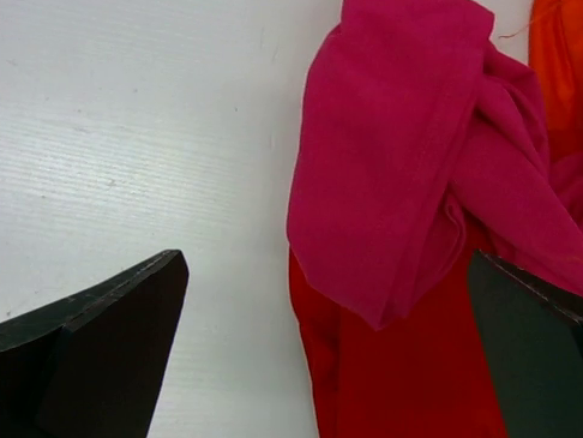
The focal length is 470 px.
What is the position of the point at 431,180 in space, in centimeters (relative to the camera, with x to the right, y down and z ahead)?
(7.4, -2.0, 24.5)

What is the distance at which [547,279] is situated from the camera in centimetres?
24.1

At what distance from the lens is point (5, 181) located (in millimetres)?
272

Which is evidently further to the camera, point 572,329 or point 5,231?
point 5,231

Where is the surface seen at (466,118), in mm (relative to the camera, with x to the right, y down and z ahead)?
(94, -54, 247)

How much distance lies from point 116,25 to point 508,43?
25.5 cm

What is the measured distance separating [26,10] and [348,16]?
18.5 cm

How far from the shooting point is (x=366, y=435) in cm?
27.5

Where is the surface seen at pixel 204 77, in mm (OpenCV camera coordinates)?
(-53, -86, 287)

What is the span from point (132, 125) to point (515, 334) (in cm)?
24.0

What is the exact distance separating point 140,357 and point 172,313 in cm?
2.3

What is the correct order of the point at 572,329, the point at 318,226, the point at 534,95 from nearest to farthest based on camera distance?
the point at 572,329 → the point at 318,226 → the point at 534,95

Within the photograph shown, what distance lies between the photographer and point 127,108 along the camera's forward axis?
281mm

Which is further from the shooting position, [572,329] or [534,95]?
[534,95]

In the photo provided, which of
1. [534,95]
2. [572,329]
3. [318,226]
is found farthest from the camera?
[534,95]

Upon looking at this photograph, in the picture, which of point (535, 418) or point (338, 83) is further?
point (338, 83)

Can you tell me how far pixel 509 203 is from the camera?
9.57 inches

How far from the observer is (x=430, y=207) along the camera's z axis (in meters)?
0.250

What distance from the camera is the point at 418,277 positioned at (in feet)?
0.845

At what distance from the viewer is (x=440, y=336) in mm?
280

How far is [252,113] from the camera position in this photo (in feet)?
0.951

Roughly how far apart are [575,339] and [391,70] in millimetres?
195

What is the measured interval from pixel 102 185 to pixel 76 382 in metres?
0.206
